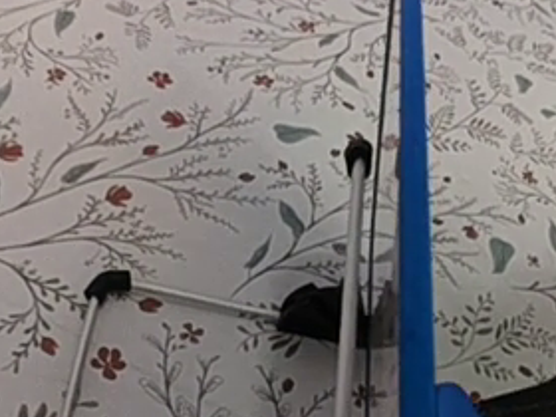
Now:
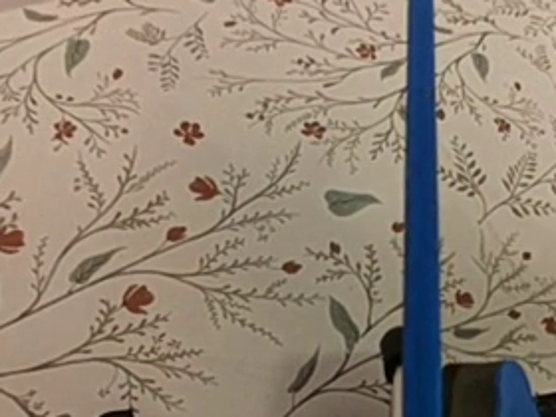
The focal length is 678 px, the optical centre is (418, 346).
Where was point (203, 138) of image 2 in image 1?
[172, 83]
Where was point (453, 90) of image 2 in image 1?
[380, 57]
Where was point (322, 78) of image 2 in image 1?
[270, 44]
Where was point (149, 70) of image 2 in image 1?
[126, 34]
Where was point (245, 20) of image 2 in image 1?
[204, 1]
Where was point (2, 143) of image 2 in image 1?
[3, 83]
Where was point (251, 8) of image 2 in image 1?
out of view
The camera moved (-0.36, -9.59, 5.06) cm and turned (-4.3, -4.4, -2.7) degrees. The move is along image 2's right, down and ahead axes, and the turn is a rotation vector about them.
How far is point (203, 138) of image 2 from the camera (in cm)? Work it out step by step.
Same point in image 1: (172, 83)
Lens distortion: too large to triangulate
Depth ~ 35.2 cm
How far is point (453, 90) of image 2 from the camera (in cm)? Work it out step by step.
Same point in image 1: (380, 57)
Lens distortion: too large to triangulate
Depth ~ 44.5 cm
